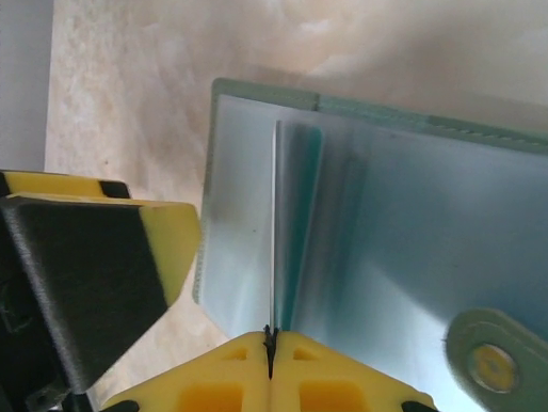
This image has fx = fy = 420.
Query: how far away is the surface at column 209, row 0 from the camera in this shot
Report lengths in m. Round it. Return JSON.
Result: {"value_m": 0.18}
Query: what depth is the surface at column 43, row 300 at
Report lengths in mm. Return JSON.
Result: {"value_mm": 115}
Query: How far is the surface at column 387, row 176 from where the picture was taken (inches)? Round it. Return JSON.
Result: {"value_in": 5}
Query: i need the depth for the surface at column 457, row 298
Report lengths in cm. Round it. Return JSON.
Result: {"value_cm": 11}
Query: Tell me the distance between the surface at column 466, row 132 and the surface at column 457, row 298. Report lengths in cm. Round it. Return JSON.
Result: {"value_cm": 4}
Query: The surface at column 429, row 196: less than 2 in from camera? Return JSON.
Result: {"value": false}
